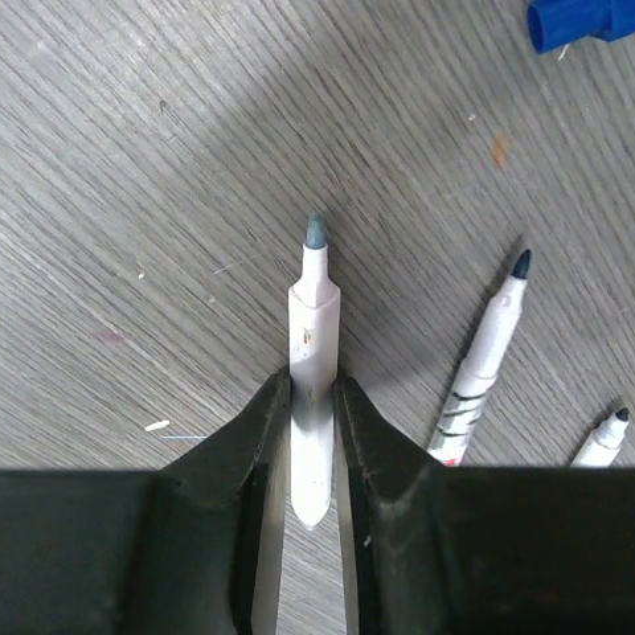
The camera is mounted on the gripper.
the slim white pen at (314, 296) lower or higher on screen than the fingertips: higher
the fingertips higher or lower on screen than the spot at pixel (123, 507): higher
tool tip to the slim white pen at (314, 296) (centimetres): 3.5
